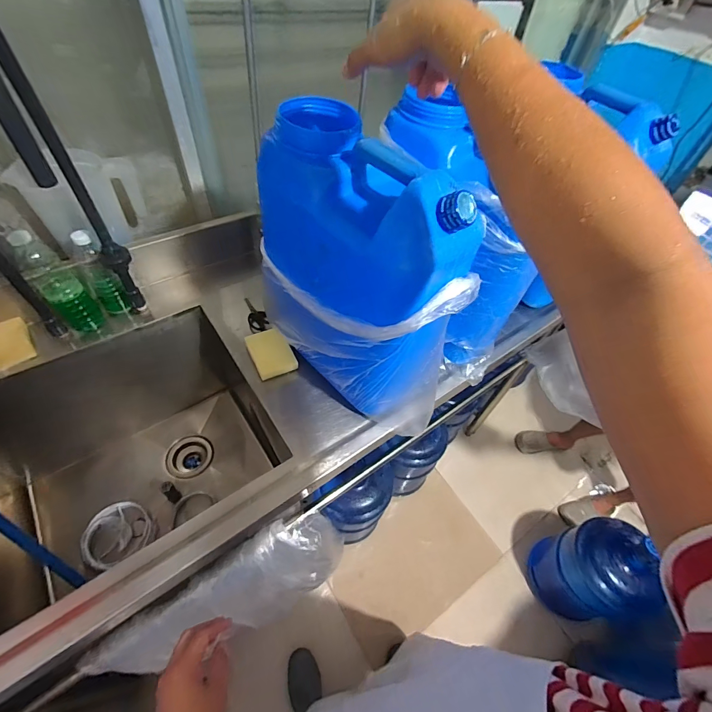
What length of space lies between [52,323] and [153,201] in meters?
0.352

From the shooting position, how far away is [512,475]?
159.3 cm

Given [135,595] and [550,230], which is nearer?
[550,230]

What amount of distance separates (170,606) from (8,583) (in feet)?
1.132

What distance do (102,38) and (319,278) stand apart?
0.599 metres

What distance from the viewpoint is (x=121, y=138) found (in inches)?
29.39

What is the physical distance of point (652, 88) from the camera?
1331mm

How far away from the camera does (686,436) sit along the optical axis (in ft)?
0.550

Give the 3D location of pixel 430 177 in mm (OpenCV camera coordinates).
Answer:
(82, -197, 395)

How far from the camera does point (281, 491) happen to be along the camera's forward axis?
600mm

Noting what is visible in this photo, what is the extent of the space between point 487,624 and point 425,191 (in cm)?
148.1

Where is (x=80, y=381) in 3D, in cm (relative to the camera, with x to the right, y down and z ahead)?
(-75.2, 7.0, 97.8)

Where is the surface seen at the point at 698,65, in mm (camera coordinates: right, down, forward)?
(1160, -984, 1216)

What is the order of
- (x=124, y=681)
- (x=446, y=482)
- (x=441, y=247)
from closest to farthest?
(x=441, y=247) < (x=124, y=681) < (x=446, y=482)

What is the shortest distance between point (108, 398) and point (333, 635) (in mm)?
1031

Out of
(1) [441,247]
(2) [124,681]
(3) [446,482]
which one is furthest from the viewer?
(3) [446,482]

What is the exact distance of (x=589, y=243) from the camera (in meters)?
0.218

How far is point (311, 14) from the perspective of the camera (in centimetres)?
89.8

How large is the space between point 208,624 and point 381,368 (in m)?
0.401

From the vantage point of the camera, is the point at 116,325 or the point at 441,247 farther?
the point at 116,325

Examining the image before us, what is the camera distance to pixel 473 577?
1.385 meters

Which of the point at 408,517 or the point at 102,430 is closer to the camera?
the point at 102,430

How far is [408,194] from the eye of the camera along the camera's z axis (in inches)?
15.62
